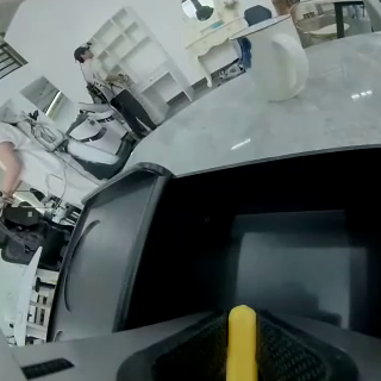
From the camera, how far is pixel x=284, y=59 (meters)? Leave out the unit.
0.149
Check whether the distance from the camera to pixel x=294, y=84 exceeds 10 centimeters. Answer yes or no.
yes
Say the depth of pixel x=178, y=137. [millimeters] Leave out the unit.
333
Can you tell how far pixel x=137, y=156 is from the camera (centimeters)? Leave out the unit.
43.9
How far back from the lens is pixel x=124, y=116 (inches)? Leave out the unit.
113.7
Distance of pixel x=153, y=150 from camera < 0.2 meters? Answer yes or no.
no
